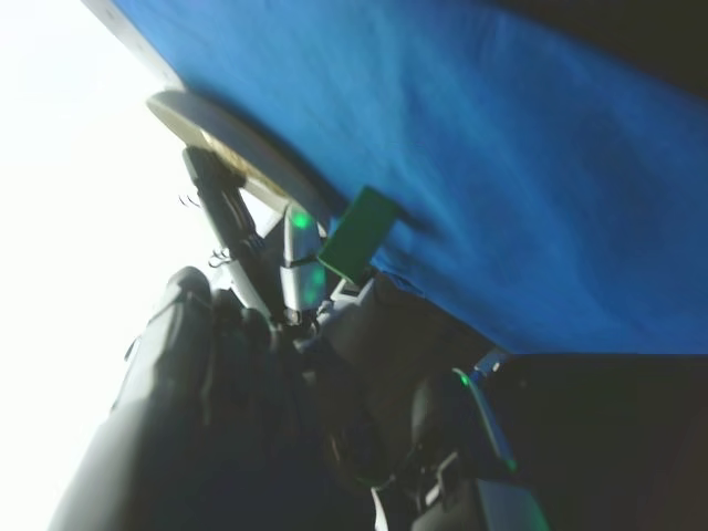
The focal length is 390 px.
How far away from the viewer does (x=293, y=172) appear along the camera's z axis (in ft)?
0.929

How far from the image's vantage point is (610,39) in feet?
0.225

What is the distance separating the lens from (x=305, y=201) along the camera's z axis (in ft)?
0.983

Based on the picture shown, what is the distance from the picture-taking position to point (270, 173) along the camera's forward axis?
0.273 metres

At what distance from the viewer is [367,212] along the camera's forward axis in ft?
0.739

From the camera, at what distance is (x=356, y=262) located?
22.9 cm
